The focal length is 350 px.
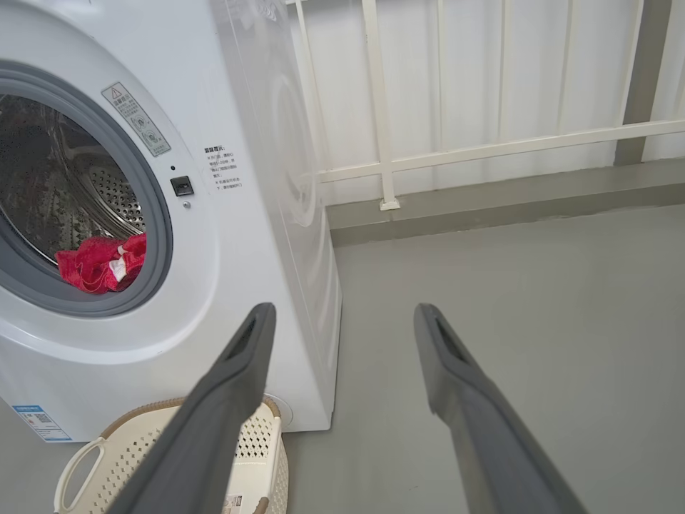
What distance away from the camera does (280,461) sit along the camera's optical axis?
0.439 meters

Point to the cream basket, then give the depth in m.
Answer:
(113, 457), 0.498 m

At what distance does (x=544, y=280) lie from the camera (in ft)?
2.951

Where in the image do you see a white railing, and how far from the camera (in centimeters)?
(521, 147), 127.1 centimeters

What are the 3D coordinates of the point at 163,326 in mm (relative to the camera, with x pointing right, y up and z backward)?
(-266, -104, -503)

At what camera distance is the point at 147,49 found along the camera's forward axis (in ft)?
1.076

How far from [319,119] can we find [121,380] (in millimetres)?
1067

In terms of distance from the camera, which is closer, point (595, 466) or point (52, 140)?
point (595, 466)

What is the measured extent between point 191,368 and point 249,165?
1.078 feet

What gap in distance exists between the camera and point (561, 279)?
0.885 meters

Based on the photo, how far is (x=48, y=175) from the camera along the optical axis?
28.18 inches

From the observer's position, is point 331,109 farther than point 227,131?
Yes

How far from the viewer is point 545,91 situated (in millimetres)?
1217

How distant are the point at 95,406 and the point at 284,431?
13.17 inches

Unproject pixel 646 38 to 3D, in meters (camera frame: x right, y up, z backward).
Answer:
(0.938, 0.674, -1.104)

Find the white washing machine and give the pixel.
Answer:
[248,235]

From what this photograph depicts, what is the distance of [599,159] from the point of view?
1.336 m

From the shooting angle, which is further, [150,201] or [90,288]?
[90,288]

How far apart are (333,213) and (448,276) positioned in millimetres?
569

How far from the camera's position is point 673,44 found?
3.663 ft
